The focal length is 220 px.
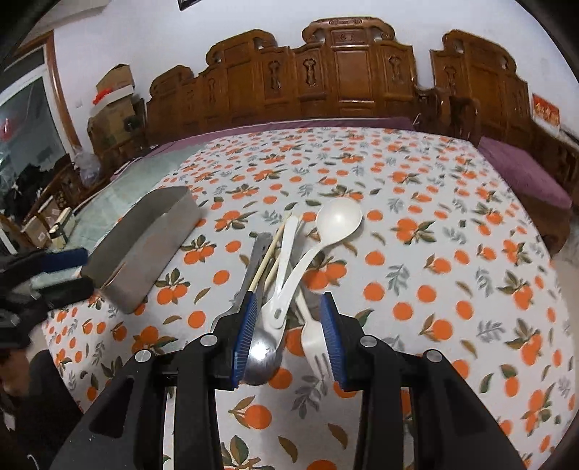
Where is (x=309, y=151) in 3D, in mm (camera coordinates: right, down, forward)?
(48, -206, 464)

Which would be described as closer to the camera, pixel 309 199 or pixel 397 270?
pixel 397 270

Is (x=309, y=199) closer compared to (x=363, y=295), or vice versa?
(x=363, y=295)

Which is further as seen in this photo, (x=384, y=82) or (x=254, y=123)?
(x=254, y=123)

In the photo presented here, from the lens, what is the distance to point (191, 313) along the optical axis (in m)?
0.214

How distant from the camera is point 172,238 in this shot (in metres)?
0.283

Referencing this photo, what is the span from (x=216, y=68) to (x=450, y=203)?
5.279 ft

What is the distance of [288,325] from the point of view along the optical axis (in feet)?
0.623

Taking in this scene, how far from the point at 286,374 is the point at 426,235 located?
0.218 meters

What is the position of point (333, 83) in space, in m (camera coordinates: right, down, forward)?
(0.249, -0.889, 0.981)

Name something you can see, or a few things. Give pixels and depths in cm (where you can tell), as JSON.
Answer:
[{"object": "purple cushion", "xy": [521, 166]}, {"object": "tray", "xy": [145, 246], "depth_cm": 23.8}, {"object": "grey metal handle", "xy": [258, 253]}, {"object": "metal spoon", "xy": [262, 352], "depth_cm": 16.3}, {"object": "white plastic fork", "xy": [315, 343], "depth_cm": 15.3}, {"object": "white plastic spoon", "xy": [338, 217], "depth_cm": 25.7}]

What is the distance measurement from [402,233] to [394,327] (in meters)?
0.123

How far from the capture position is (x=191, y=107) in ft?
4.402

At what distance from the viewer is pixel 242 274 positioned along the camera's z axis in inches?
9.54

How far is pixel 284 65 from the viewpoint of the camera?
1004mm

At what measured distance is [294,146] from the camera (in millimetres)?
503

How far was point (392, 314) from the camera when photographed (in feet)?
0.579

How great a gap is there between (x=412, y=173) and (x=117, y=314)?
1.689ft
